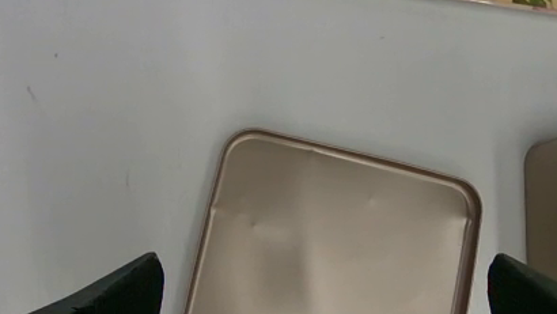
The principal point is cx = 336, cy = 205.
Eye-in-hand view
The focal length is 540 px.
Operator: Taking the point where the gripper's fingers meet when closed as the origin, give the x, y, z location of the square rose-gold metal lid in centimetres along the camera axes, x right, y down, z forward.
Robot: -0.5, 3.6, 21.2
